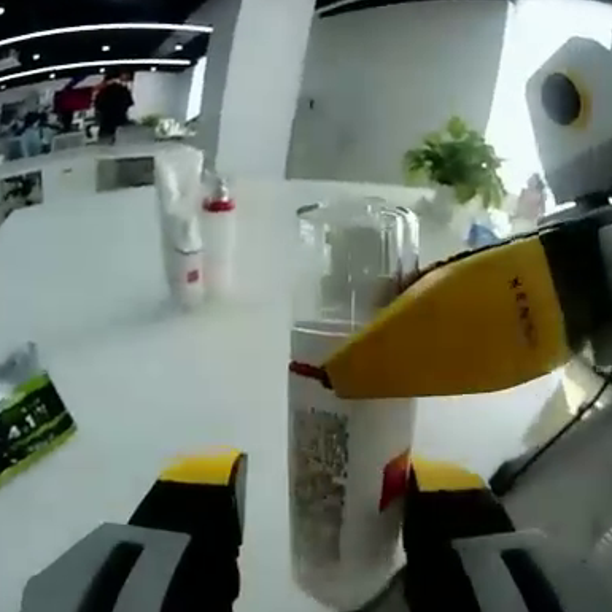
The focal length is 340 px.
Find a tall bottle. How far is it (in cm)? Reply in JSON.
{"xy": [350, 445], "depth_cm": 7.0}
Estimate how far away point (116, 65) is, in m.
3.521
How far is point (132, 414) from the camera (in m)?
0.244
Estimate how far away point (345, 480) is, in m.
0.071
